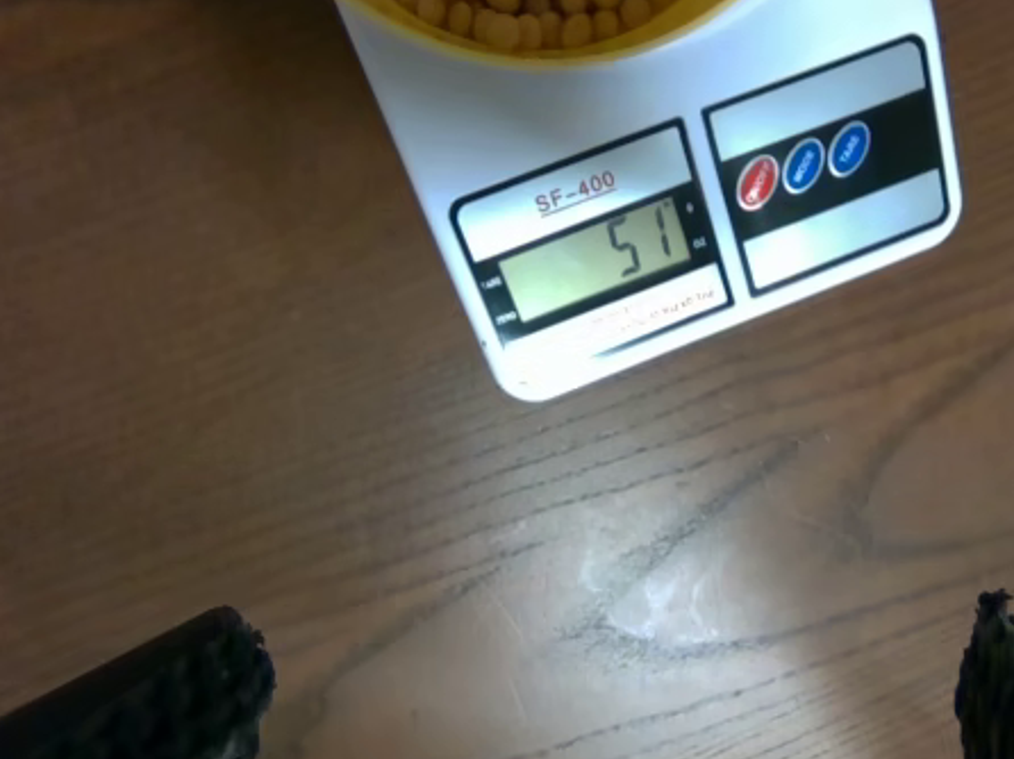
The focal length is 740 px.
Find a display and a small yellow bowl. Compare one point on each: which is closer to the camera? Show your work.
Display: pixel (617, 251), depth: about 20.7 cm
Small yellow bowl: pixel (464, 48), depth: about 15.0 cm
Compare the depths: 15.0 < 20.7
Closer: small yellow bowl
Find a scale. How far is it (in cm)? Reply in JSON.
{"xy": [662, 189], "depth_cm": 20.4}
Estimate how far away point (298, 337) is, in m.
0.216
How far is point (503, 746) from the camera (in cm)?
25.5
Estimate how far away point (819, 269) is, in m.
0.222
